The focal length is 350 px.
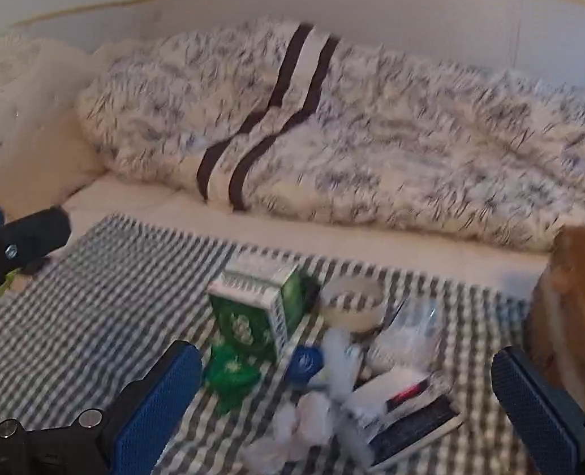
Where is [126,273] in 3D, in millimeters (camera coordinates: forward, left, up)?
(532, 278, -57)

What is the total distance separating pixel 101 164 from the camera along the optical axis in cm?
91.4

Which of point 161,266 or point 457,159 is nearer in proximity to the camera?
point 161,266

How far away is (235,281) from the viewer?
14.46 inches

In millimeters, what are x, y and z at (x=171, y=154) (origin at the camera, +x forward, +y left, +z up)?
(738, 275, 185)

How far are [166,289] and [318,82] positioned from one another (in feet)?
2.244

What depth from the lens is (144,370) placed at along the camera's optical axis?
0.375 m

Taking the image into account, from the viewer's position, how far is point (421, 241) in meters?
0.555

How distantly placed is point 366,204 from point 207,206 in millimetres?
333

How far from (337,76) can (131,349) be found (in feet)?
2.783

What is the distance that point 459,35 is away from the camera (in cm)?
97.7

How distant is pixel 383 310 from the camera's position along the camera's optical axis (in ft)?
1.359

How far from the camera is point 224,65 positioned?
2.913ft

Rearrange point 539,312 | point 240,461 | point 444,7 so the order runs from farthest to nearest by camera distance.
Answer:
point 444,7 → point 539,312 → point 240,461

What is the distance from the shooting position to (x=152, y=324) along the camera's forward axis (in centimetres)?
43.8

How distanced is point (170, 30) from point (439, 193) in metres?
1.546

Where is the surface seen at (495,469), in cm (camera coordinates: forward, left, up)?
(23.1, -17.9, -21.9)

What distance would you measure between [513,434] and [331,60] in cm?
97.3

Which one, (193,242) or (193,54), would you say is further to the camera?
(193,54)

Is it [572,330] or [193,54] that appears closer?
[572,330]

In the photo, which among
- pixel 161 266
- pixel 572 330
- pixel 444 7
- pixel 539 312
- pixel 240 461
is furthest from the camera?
pixel 444 7

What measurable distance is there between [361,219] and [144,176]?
1.808ft

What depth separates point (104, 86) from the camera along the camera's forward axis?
844 mm
